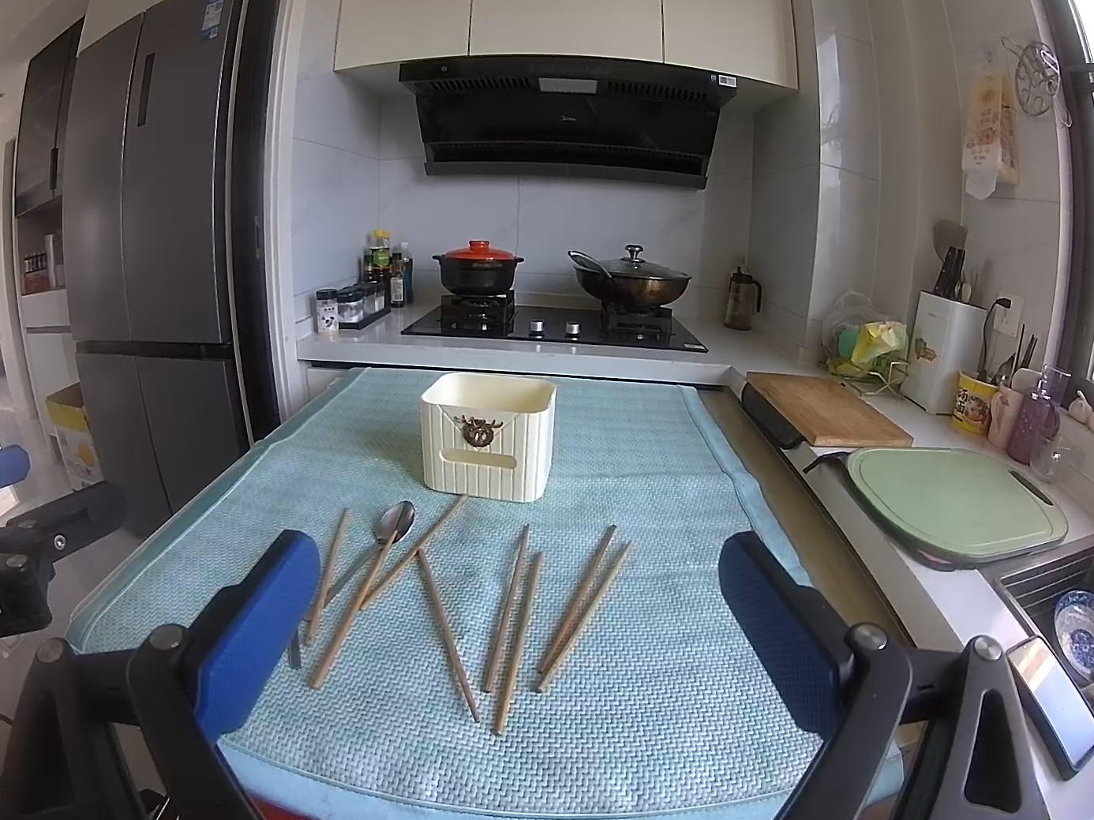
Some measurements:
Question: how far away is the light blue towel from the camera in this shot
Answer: 27.8 centimetres.

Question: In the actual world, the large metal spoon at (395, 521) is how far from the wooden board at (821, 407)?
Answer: 69.8 centimetres.

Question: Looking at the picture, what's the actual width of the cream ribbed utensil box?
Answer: 16.2 centimetres.

